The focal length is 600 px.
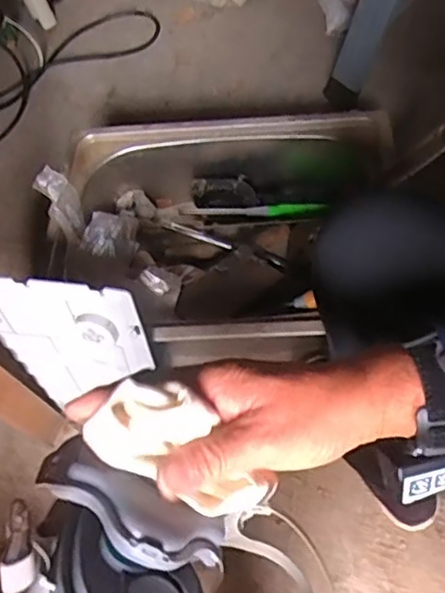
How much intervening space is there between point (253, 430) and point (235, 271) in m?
0.607

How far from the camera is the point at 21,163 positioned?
3.916 ft

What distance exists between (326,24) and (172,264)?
0.629 metres

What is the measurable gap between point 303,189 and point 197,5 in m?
0.626

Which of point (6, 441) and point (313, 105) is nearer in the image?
point (6, 441)

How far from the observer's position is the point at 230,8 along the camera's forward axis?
4.191ft

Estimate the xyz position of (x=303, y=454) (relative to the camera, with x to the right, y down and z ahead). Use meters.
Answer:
(0.044, 0.083, 0.330)

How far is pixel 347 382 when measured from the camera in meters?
0.336

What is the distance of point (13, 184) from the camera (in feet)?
3.882

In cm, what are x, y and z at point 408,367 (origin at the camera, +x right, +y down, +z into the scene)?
(10.5, 3.9, 33.6)

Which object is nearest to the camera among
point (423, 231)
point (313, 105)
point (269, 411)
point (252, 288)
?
point (269, 411)

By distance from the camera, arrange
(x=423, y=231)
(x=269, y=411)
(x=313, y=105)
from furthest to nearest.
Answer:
(x=313, y=105) → (x=423, y=231) → (x=269, y=411)

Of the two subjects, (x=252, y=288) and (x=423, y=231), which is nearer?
(x=423, y=231)

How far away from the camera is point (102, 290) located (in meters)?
0.663

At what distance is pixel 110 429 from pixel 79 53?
48.92 inches

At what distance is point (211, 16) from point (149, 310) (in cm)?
81.5

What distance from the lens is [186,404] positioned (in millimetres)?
315

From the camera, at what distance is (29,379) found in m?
0.872

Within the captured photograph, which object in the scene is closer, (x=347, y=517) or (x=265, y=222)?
(x=347, y=517)

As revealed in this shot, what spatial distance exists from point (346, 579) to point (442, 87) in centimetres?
86.5

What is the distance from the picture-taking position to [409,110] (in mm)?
1086

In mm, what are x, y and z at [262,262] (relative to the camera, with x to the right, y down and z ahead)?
(63, -55, 931)

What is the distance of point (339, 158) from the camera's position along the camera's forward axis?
913 millimetres
